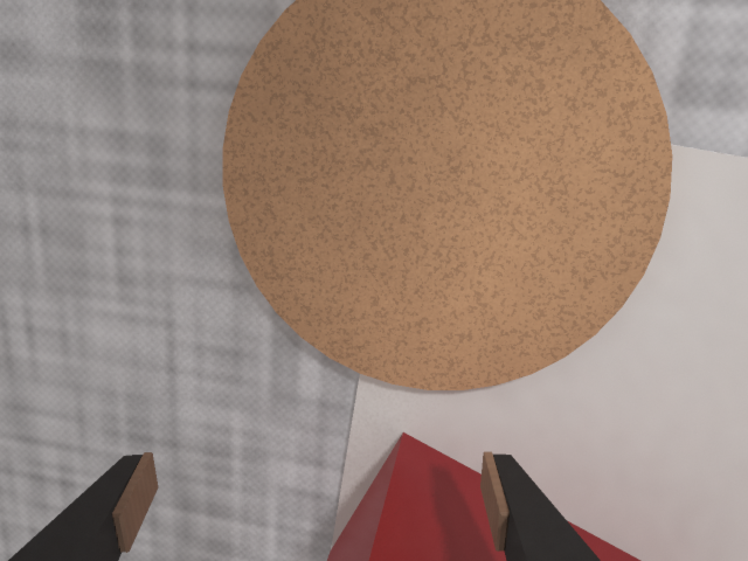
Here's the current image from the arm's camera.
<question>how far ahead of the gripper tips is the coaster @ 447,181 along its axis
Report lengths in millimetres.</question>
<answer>30 millimetres</answer>
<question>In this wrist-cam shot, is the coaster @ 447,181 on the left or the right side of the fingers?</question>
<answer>right</answer>
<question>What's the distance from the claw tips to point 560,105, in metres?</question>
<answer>0.089 metres</answer>
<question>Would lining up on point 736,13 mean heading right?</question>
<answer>yes</answer>
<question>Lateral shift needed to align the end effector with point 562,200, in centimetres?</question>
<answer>5.1 centimetres to the right</answer>
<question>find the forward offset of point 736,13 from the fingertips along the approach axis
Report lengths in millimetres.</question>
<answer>27 millimetres</answer>
